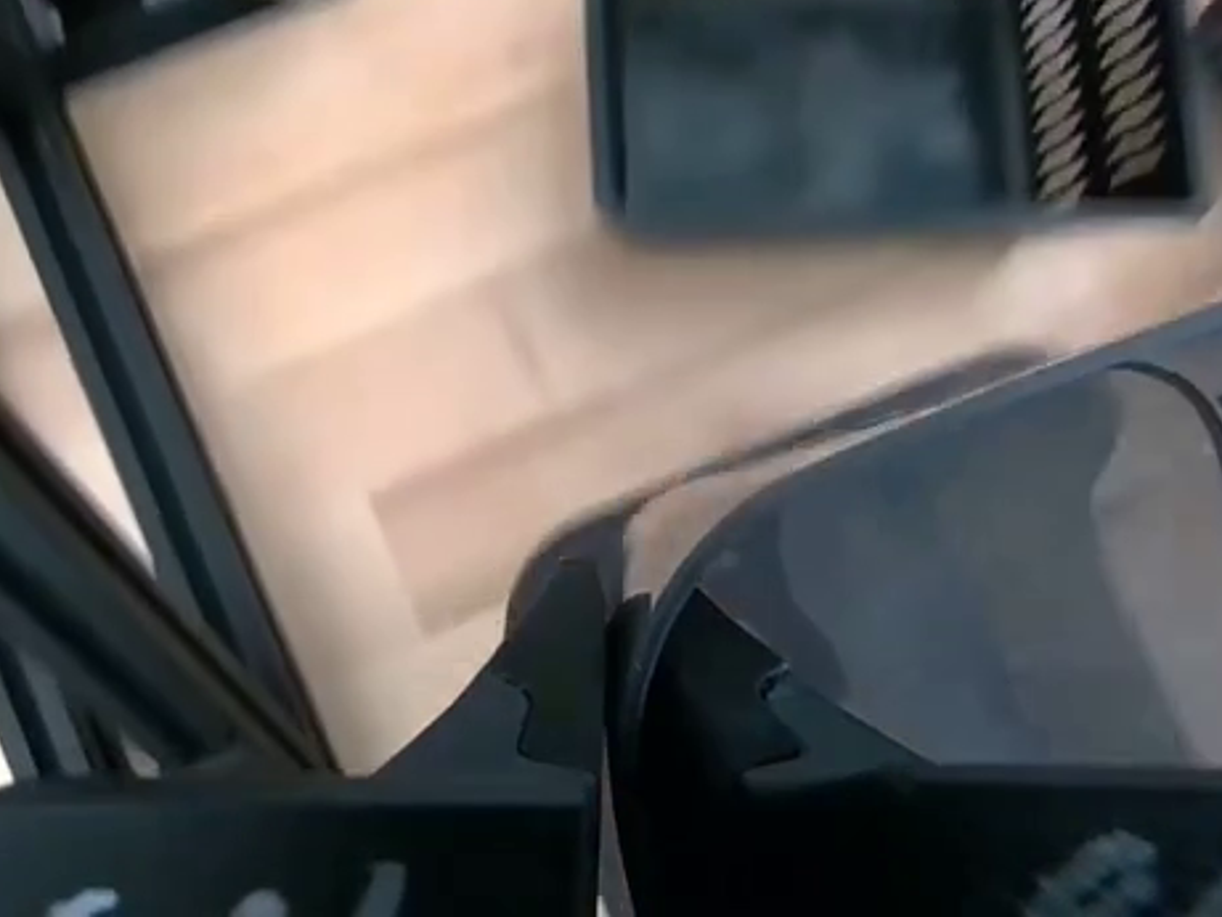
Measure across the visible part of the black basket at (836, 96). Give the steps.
Physical span: about 15.4 cm
Opposite edges: (595, 100), (1188, 100)
Span in pixels = 1188 - 595 = 593 px
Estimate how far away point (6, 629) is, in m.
0.153
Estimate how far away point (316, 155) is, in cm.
26.0
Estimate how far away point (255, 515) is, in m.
0.250
